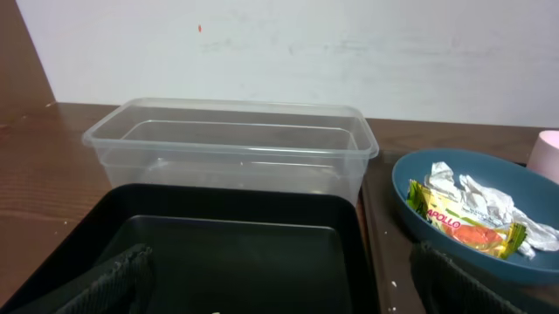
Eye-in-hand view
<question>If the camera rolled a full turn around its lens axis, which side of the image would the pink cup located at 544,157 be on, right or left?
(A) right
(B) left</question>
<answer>(A)</answer>
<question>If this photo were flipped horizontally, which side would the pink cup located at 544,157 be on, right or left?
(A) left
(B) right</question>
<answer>(A)</answer>
